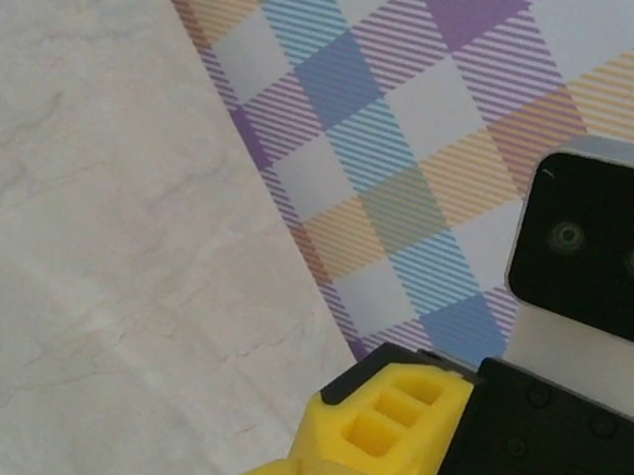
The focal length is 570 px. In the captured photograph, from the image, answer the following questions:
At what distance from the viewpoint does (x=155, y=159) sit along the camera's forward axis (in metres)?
0.564

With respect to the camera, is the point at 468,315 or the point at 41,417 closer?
the point at 41,417

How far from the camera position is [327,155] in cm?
73.8

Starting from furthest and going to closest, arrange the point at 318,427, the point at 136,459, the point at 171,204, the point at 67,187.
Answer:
the point at 171,204, the point at 67,187, the point at 136,459, the point at 318,427

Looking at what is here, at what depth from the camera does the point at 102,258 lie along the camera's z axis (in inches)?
18.17

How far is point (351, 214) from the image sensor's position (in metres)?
0.743

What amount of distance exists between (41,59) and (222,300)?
10.61 inches

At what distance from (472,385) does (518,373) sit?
0.069ft

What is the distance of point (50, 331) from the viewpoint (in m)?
0.395

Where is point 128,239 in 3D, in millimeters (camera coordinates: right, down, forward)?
(-163, 2, 493)

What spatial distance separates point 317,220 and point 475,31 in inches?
11.56

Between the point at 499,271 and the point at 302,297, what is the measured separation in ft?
0.769

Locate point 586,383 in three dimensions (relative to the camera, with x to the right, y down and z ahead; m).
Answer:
(0.071, 0.039, 0.150)

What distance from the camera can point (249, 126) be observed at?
77.5cm

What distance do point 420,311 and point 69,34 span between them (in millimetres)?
502

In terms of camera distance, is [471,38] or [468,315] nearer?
[471,38]

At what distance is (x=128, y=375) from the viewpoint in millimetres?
434

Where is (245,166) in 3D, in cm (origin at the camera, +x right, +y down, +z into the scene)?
(-8.6, -8.4, 69.1)

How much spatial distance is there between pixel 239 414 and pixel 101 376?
0.479 feet

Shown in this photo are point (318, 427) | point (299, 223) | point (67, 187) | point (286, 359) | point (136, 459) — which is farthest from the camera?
point (299, 223)

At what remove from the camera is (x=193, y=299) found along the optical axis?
527 millimetres

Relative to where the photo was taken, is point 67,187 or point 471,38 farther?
point 471,38

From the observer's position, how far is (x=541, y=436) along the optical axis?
0.472 ft
